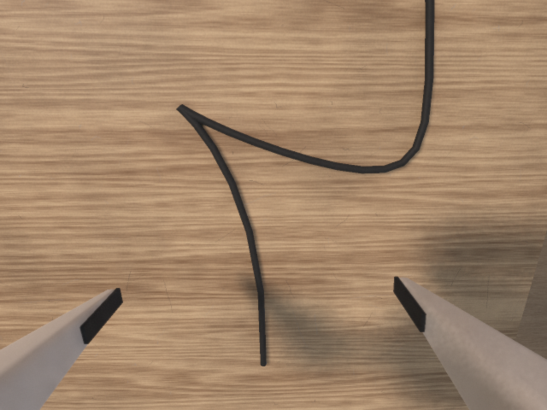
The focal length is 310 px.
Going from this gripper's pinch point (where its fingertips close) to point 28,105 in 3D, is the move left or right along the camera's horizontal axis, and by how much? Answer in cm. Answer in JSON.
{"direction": "left", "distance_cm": 10.6}

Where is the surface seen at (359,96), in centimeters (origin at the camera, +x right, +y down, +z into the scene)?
(4.0, -5.0, 14.6)

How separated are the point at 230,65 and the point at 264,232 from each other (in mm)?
83

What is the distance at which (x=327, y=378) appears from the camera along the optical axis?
7.72 inches

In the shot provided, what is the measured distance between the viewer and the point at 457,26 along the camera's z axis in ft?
0.453

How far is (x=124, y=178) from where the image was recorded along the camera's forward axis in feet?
0.505

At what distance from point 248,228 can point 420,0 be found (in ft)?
0.422

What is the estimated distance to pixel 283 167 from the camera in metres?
0.155

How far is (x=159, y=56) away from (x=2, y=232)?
0.122m

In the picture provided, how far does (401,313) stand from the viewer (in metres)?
0.183

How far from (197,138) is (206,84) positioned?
0.025m

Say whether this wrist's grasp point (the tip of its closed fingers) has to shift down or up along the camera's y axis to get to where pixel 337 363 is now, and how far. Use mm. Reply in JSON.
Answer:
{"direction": "down", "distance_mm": 69}

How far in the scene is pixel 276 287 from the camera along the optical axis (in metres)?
0.175

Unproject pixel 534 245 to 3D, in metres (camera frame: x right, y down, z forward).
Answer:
(0.144, 0.022, 0.172)

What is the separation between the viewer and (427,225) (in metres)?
0.167

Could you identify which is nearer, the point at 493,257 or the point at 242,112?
the point at 242,112

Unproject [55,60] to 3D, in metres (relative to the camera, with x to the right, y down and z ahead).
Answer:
(-0.096, -0.064, 0.137)

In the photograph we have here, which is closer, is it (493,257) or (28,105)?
(28,105)

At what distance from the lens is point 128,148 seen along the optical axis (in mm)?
150

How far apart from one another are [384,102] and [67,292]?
0.635ft

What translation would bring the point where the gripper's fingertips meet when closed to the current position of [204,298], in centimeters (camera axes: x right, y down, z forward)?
(-3.3, 2.4, 7.1)

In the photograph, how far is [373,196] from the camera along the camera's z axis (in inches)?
6.33

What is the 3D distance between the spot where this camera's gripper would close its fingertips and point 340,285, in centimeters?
8.5

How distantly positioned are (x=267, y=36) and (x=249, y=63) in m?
0.013
